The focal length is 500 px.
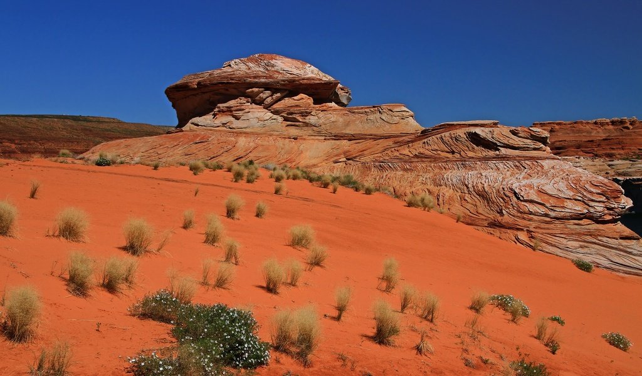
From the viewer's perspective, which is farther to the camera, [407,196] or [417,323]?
[407,196]

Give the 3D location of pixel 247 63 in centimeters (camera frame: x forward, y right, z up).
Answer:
(2692, -400, 676)

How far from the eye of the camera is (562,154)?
4031 cm

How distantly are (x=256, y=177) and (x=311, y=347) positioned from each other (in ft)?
46.8

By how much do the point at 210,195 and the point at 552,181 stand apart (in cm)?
1155

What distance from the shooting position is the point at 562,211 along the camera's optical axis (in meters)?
15.8

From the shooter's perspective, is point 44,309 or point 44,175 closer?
point 44,309

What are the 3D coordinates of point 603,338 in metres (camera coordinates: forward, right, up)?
(9.40, 5.36, -2.86)

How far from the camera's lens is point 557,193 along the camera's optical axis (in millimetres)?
16547

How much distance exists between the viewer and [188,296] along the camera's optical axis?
621 centimetres

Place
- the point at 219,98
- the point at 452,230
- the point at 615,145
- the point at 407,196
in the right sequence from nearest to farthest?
the point at 452,230 < the point at 407,196 < the point at 219,98 < the point at 615,145

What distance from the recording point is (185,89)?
86.5 feet

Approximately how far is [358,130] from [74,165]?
1295cm

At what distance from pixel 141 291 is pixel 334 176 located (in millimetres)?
15549

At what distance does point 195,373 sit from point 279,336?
1421 mm

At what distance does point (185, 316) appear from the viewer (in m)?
5.51

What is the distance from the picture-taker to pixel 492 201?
17.0m

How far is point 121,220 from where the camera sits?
10305 millimetres

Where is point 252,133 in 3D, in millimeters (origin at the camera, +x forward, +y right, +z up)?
(24859, -3414, 2753)

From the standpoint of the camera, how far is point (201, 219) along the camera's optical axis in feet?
39.2

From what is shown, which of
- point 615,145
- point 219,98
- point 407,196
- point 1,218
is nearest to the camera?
point 1,218

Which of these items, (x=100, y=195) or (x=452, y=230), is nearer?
(x=100, y=195)

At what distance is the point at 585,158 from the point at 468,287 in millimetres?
31394
